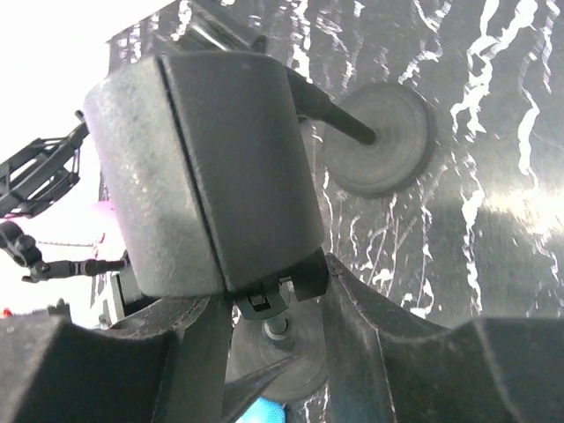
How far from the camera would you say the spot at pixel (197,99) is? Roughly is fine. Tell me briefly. Roughly 0.09 m from the viewpoint.
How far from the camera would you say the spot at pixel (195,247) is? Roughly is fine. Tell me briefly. Roughly 0.09 m from the viewpoint.
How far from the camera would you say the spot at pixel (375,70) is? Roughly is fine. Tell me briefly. Roughly 0.36 m from the viewpoint.
